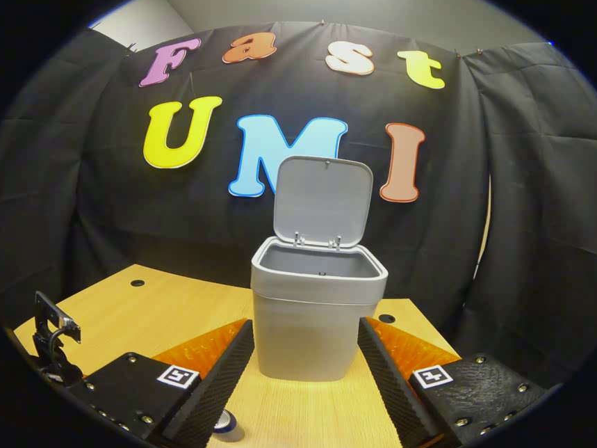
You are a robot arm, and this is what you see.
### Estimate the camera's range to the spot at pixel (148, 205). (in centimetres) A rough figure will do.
68 centimetres

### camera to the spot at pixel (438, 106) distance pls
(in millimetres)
599 millimetres

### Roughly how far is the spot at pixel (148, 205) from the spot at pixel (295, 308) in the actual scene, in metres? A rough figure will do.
0.72 metres

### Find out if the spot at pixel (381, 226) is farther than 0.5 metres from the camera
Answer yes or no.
yes

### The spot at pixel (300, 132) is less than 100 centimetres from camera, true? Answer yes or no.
yes

